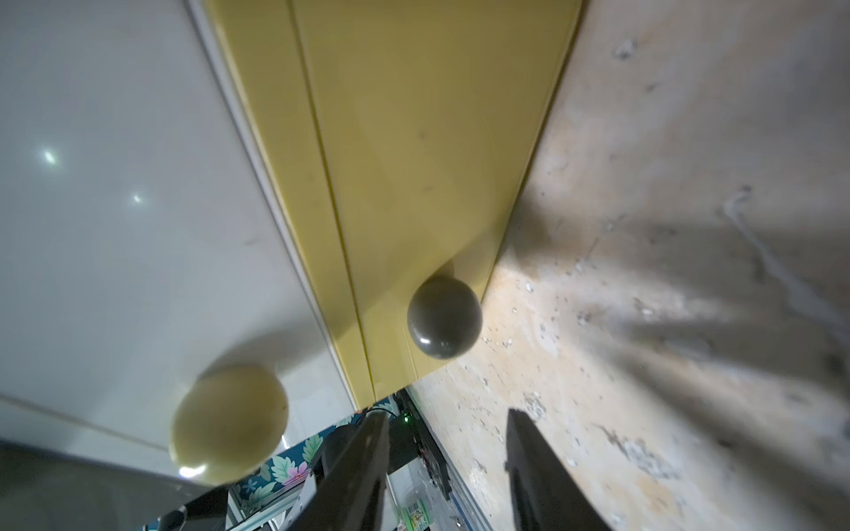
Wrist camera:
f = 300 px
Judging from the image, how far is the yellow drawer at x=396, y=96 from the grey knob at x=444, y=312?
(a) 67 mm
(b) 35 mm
(a) 67 mm
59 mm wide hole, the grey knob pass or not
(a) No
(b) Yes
(b) Yes
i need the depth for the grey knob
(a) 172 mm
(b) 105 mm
(b) 105 mm
